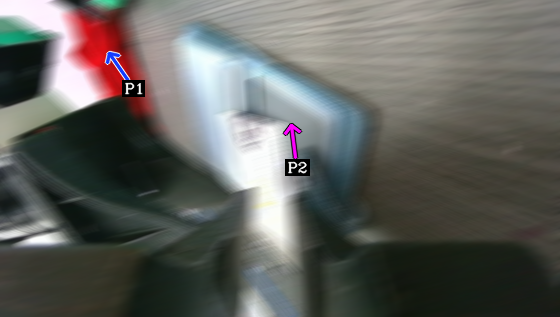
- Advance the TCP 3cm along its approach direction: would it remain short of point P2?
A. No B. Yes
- A
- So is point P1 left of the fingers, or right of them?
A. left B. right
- A
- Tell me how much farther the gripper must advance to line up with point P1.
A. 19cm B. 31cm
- B
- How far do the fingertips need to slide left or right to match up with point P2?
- right: 1cm
